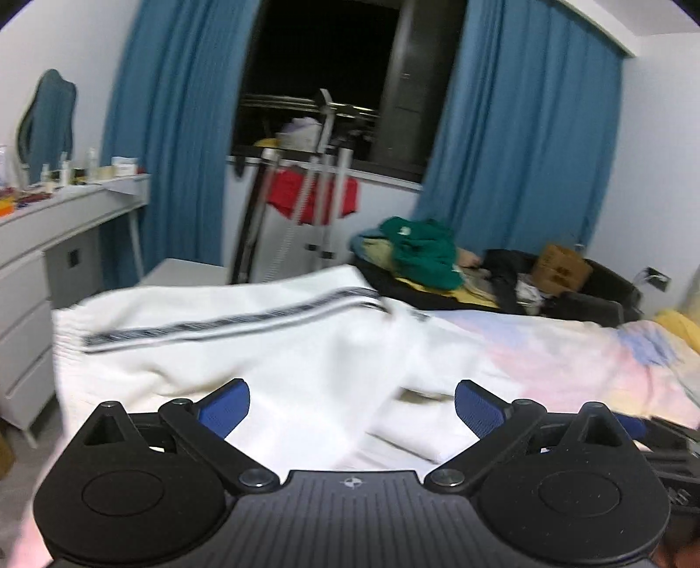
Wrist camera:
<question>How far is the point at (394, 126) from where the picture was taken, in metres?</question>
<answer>Roughly 1.76 m.</answer>
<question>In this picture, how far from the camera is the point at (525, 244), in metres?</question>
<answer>The depth is 1.83 m.</answer>
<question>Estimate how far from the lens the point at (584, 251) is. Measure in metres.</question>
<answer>Depth: 1.87 m.</answer>
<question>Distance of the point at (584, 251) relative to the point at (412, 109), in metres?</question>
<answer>~1.54 m</answer>
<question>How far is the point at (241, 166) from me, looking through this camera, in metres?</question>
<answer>The camera is 1.64 m from the point at (241, 166).</answer>
